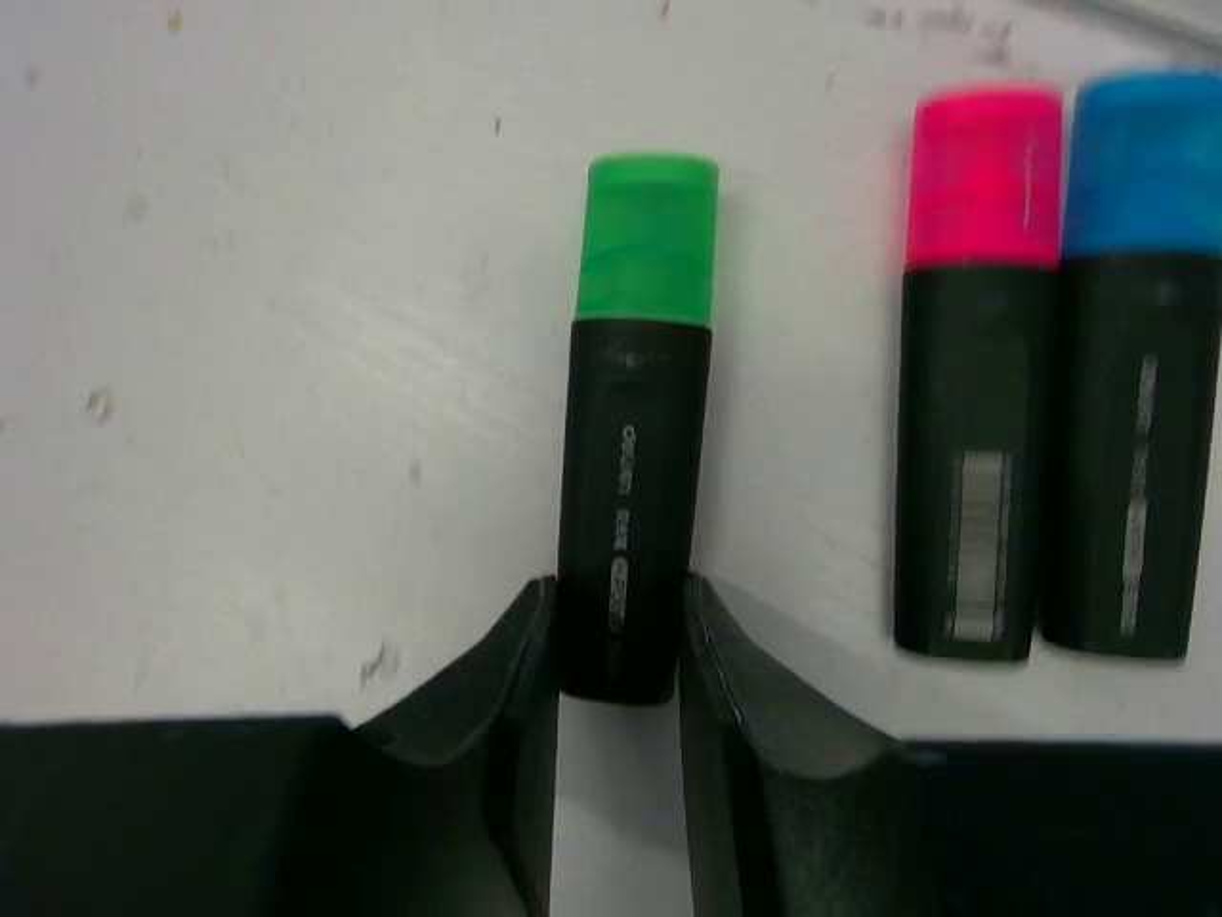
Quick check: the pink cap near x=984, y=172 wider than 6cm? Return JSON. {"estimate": false}
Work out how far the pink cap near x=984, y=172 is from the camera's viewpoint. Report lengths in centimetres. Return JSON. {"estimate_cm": 13.4}
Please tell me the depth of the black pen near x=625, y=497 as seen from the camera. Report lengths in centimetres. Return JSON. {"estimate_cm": 13.6}
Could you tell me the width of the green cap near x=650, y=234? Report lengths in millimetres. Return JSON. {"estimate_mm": 24}
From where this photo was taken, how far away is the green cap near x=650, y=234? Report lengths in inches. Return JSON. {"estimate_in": 5.4}
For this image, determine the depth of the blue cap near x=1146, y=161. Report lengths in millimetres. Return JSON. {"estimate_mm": 131}
